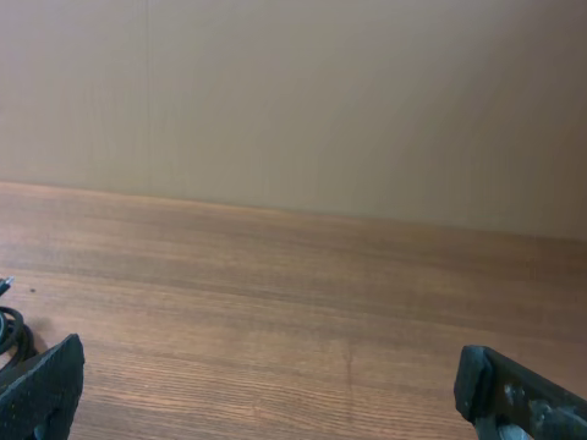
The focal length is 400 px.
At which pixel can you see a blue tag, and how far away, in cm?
I can't answer that: there isn't a blue tag in the photo.

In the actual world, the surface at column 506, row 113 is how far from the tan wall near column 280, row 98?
32.4 centimetres

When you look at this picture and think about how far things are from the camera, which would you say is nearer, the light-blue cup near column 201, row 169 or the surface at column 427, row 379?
I don't see a light-blue cup.

